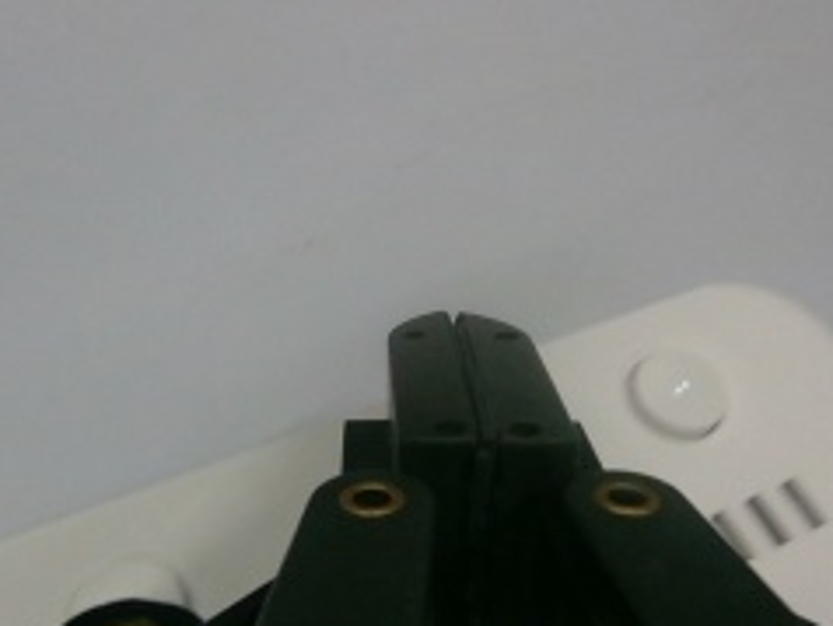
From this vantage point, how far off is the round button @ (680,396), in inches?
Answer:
4.6 inches
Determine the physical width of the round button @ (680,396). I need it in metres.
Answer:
0.015 metres
